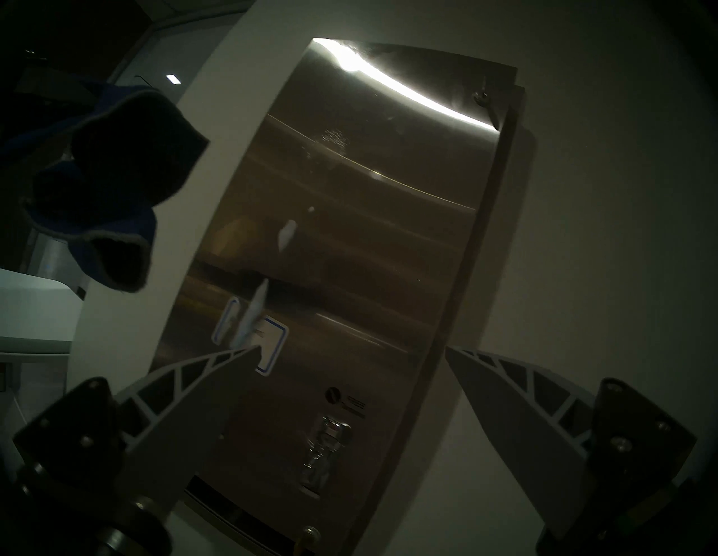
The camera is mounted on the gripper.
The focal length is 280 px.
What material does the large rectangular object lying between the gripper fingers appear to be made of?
Shiny metal
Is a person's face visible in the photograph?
No, it is not.
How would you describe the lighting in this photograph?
The scene is dimly lit, with a bright reflection near the top of the image.
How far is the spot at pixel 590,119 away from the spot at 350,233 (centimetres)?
38.5 centimetres
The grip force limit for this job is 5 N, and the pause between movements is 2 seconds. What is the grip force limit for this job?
5 N
